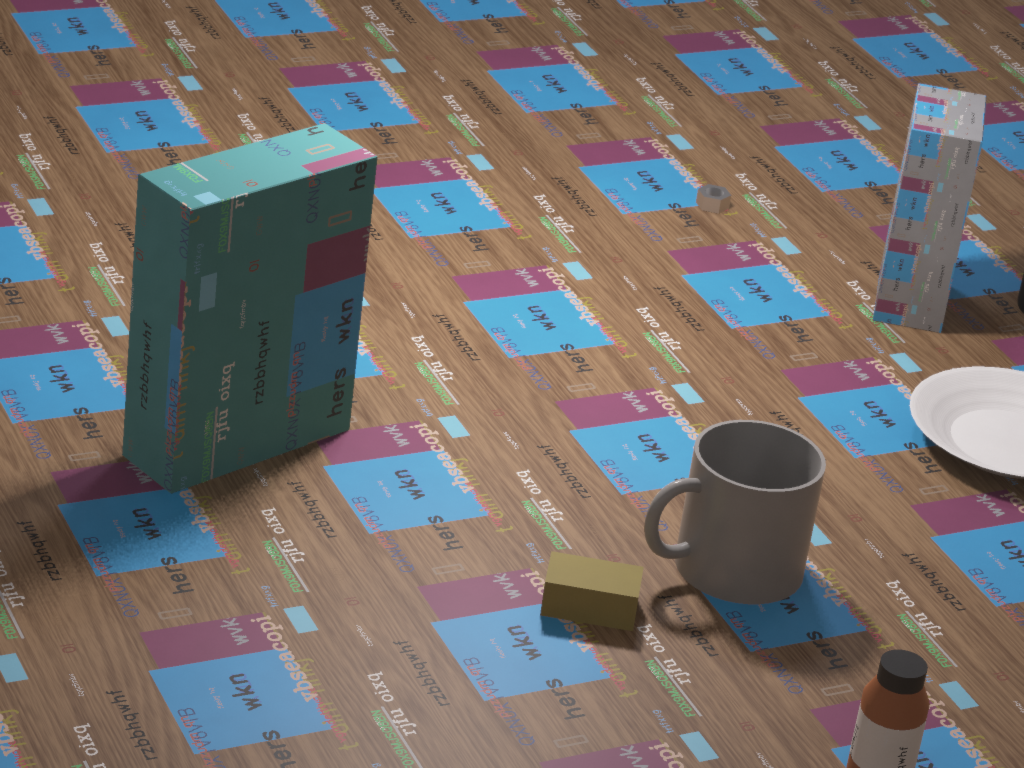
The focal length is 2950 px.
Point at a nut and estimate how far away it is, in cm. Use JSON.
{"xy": [713, 198], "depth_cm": 254.5}
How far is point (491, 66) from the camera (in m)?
2.758
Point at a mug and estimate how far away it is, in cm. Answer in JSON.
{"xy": [743, 521], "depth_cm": 201.1}
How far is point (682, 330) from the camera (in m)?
2.367
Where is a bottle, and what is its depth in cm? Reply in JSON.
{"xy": [891, 714], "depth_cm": 184.7}
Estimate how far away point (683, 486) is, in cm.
201.6
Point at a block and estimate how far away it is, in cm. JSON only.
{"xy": [591, 591], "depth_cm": 198.9}
